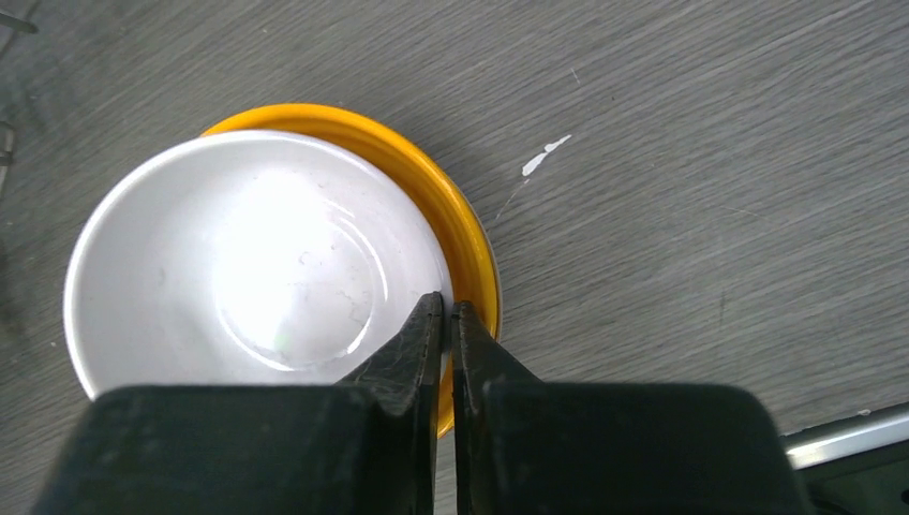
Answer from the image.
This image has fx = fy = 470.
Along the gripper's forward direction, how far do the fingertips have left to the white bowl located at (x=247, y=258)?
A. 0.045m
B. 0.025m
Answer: B
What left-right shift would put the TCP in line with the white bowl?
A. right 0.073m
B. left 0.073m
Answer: B
